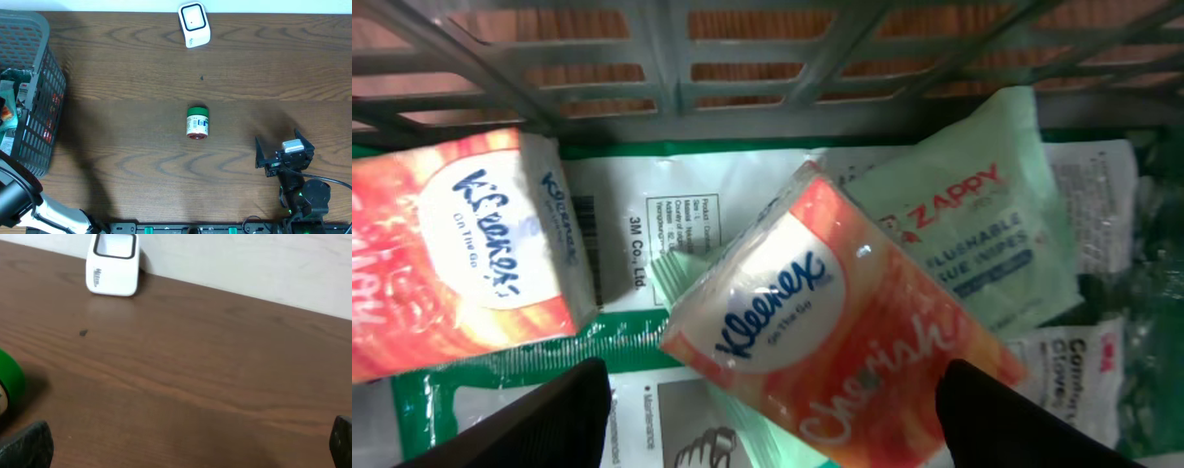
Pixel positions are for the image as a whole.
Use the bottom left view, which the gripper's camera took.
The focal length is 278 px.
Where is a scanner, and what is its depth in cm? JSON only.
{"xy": [113, 261], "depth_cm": 46.7}
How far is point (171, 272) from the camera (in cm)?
59.3
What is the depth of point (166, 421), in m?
0.287
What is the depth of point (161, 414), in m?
0.293
